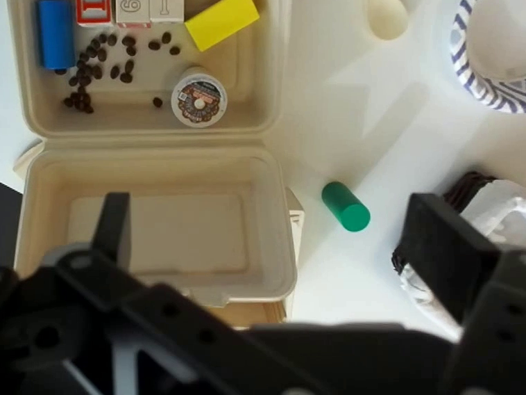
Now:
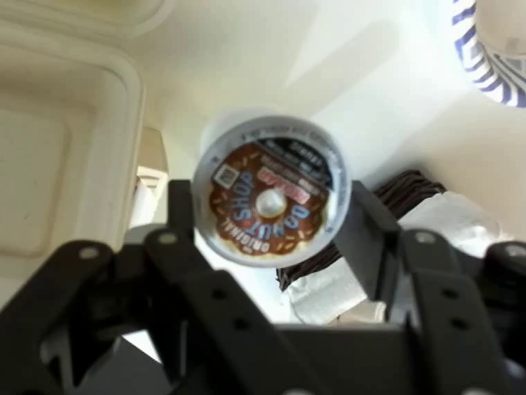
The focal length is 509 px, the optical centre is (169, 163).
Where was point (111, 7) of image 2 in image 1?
[247, 124]
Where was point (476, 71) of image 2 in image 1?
[485, 99]
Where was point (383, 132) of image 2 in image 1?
[440, 151]
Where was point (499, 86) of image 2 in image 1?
[505, 104]
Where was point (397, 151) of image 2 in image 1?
[455, 162]
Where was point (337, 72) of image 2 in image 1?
[394, 122]
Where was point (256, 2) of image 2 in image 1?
[329, 95]
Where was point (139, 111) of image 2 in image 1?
[280, 177]
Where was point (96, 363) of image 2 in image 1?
on the gripper
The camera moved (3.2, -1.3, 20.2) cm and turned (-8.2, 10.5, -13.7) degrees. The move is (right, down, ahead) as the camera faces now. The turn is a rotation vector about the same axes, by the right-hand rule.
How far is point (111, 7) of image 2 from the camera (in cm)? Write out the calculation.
In image 1: (247, 124)
Lens distortion: small
Without the rotation = (247, 124) rotated by (8.2, -10.5, 13.7) degrees = (170, 60)
Shift in x = 170 - 111 = 59 px
Pixels from centre = 170 - 169 = 1 px
Depth = (focal length · move right - pixels from centre · move ahead) / shift = (509 · 3.2 - 1 · 20.2) / 59 = (1628.8 - 20.2) / 59 = 1608.6 / 59 = 27.3 cm
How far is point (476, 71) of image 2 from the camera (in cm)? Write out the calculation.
In image 1: (485, 99)
Lens distortion: small
Without the rotation = (485, 99) rotated by (8.2, -10.5, 13.7) degrees = (386, 94)
Shift in x = 386 - 476 = -90 px
Pixels from centre = 386 - 169 = 217 px
Depth = (focal length · move right - pixels from centre · move ahead) / shift = (509 · 3.2 - 217 · 20.2) / (-90) = (1628.8 - 4383.4) / (-90) = -2754.6 / (-90) = 30.6 cm
